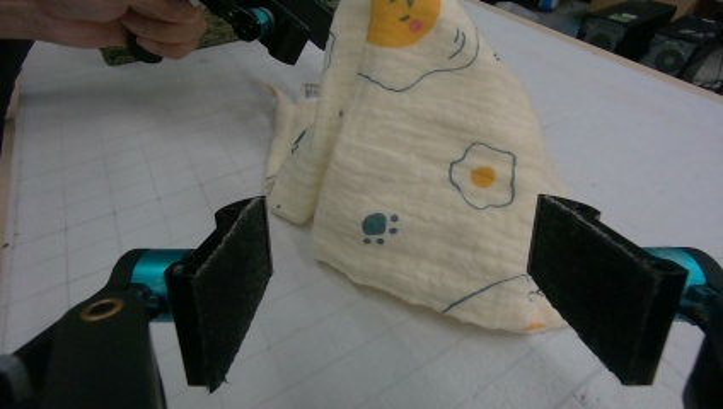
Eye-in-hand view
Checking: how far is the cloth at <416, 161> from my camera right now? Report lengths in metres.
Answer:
0.167 m.
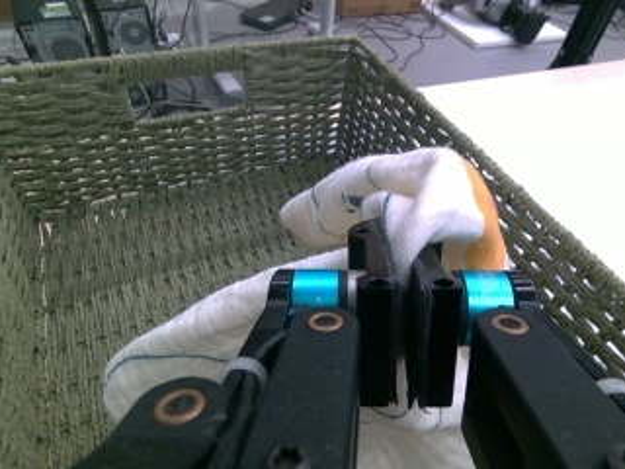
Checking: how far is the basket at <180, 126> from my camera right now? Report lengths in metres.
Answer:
0.322 m.
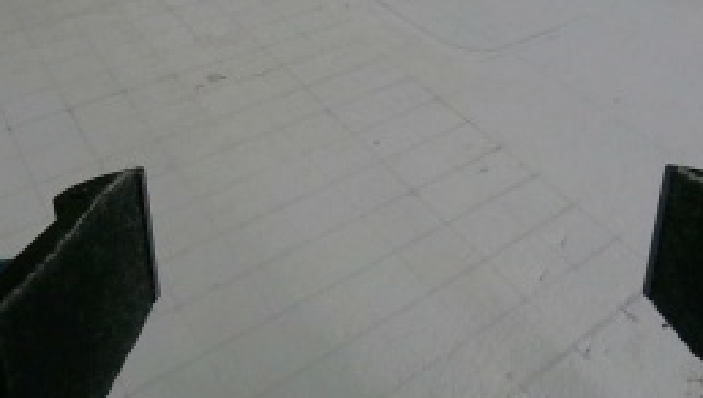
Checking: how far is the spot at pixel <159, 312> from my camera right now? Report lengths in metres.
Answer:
0.185 m.
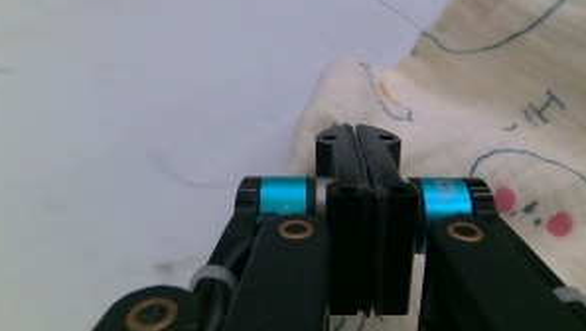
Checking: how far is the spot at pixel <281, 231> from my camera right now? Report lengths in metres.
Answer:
0.072 m.
